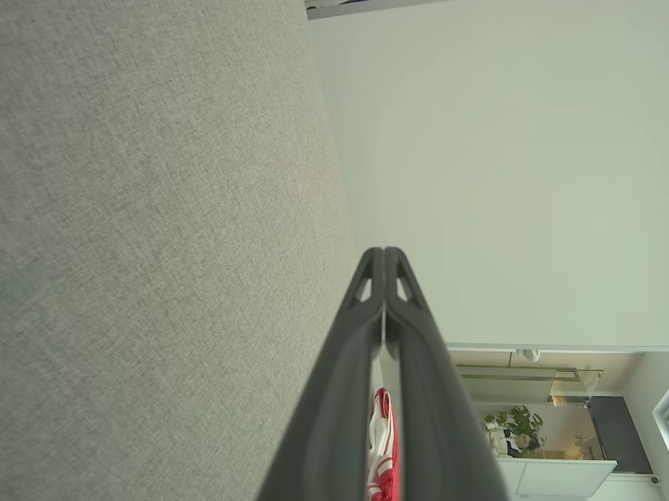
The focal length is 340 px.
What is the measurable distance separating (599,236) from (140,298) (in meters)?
0.875

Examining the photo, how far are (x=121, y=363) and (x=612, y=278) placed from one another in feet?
3.179

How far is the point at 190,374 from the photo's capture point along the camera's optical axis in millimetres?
180

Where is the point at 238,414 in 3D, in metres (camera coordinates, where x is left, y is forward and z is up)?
(0.058, 0.215, -0.100)

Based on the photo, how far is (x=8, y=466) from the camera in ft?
0.387

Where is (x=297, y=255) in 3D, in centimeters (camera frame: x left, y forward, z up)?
(2.9, 27.6, -0.3)

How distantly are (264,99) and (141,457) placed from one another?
21.4 cm

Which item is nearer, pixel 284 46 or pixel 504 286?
pixel 284 46

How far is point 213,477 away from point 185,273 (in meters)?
0.121

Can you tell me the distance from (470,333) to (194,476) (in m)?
0.919

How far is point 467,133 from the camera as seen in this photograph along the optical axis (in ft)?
2.157

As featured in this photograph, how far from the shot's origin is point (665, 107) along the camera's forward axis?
0.533m

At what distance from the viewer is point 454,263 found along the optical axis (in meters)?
0.844

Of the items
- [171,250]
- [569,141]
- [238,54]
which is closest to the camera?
[171,250]

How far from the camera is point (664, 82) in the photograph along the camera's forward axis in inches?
20.18

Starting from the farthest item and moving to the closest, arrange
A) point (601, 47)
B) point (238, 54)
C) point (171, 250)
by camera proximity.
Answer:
1. point (601, 47)
2. point (238, 54)
3. point (171, 250)

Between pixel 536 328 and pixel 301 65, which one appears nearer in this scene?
pixel 301 65

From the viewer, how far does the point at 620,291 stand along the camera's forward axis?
29.89 inches

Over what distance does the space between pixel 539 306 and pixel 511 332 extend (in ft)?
0.402

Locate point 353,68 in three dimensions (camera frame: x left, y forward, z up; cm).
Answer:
(-3.7, 63.9, 35.3)

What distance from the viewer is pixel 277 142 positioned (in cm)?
24.9

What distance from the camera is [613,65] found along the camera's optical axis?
0.522 m

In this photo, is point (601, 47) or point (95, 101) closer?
point (95, 101)
